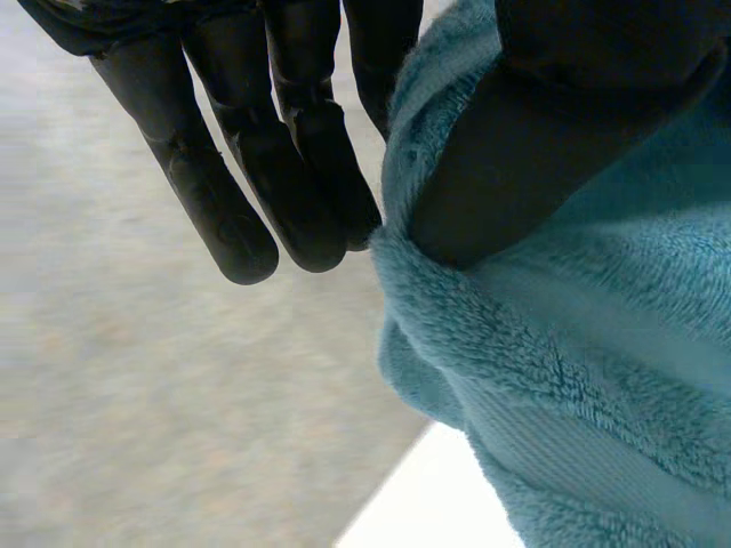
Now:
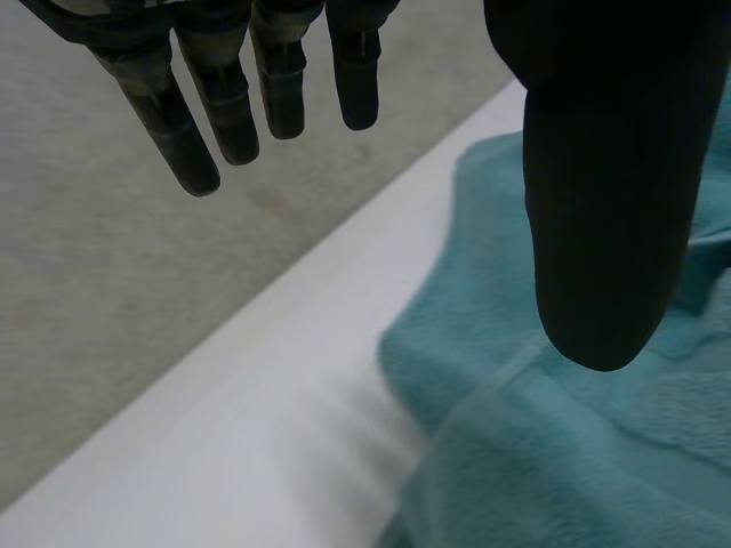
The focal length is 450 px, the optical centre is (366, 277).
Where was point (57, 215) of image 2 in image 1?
[237, 387]
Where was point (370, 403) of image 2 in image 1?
out of view
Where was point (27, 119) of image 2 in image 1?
[208, 307]
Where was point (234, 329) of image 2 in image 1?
[408, 477]
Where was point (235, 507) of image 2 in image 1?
out of view
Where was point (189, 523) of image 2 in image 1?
out of view
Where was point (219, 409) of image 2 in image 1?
out of view
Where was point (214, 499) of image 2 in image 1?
out of view
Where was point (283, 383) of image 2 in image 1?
out of view
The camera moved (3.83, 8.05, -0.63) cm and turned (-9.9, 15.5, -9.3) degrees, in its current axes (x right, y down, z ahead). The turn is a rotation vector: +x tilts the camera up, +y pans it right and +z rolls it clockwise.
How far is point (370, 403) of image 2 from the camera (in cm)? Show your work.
Same point in image 1: out of view, so can't triangulate
Depth ≈ 43.1 cm
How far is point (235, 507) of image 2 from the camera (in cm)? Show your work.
Same point in image 1: out of view, so can't triangulate
Depth ≈ 40.5 cm
